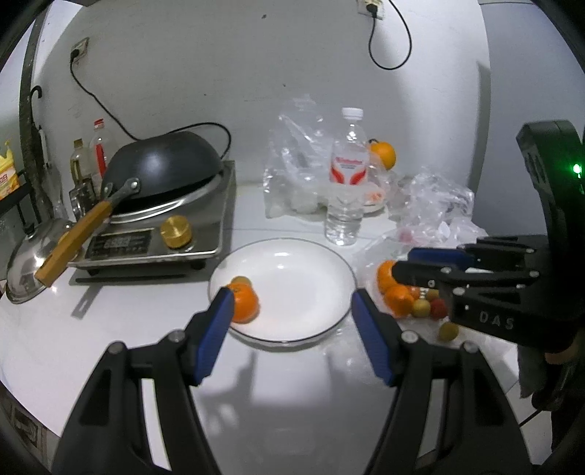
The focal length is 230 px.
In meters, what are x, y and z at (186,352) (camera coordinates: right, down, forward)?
(-0.038, 0.043, 0.068)

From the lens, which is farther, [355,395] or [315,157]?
[315,157]

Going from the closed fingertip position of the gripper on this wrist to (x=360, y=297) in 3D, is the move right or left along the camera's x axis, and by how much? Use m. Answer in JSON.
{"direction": "right", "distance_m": 0.036}

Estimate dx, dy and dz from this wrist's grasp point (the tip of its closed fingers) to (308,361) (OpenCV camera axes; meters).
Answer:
(0.019, 0.092, 0.072)

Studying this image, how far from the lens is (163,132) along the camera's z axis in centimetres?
54.0

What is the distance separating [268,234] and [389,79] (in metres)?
0.63

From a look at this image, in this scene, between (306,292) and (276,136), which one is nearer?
(306,292)

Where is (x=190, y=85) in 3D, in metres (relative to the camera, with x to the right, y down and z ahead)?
(-0.285, -0.430, 0.485)

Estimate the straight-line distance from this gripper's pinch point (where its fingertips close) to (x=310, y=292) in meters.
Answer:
0.16

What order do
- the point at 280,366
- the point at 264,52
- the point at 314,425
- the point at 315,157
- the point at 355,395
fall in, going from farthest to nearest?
the point at 264,52
the point at 315,157
the point at 280,366
the point at 355,395
the point at 314,425

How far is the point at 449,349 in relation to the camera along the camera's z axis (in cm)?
6.3

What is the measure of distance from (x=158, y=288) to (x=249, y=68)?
0.59 m

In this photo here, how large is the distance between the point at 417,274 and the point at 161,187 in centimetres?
39.1

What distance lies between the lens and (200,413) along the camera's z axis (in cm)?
14.5

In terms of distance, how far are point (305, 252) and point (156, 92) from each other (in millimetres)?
628

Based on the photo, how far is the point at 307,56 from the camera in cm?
48.9

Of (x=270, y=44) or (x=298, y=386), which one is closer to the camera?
(x=298, y=386)

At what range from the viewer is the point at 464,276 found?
3.93 inches

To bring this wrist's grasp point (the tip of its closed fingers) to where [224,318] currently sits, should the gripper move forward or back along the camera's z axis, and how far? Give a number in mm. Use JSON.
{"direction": "back", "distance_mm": 31}

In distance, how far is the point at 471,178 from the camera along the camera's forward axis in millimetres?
758

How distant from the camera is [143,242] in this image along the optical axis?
0.846ft

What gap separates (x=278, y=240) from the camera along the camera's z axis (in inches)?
13.27

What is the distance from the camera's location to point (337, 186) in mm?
335

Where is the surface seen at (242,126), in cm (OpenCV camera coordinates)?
(-13.7, -31.6, 57.9)

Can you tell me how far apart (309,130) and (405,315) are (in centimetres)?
33.1

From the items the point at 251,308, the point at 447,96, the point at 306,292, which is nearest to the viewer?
the point at 251,308

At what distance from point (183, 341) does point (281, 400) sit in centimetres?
14.9
